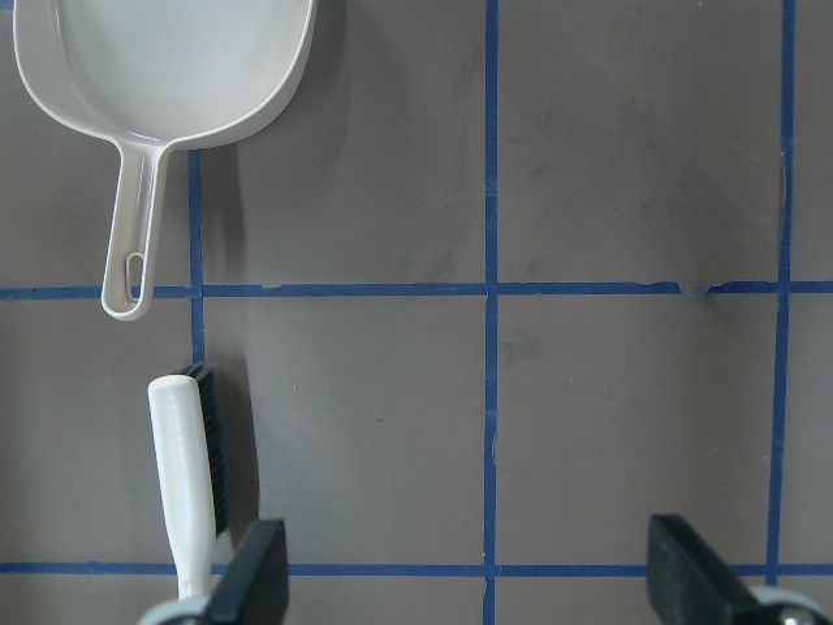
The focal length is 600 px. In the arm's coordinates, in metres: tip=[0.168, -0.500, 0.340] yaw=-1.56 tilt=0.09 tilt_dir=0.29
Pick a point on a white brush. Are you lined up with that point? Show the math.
White brush: pixel (184, 469)
Where the gripper would land: (446, 380)
Gap right in the picture ≈ -0.202 m
Gap up in the picture ≈ -0.058 m
Picture right, in the arm's axes = (cos(yaw), sin(yaw)) = (cos(-1.56), sin(-1.56)) = (0.011, -1.000)
Picture up, in the arm's axes = (-sin(yaw), cos(yaw)) = (1.000, 0.011)
Move = gap right * picture right + gap up * picture up = -0.202 * (0.011, -1.000) + (-0.058) * (1.000, 0.011) = (-0.060, 0.201) m
New position = tip + move = (0.168, -0.500) + (-0.060, 0.201) = (0.108, -0.299) m
Distance to move = sqrt((-0.060)^2 + 0.201^2) = 0.210 m
Lined up (within 0.02 m)? 0.210 >= 0.02, so no
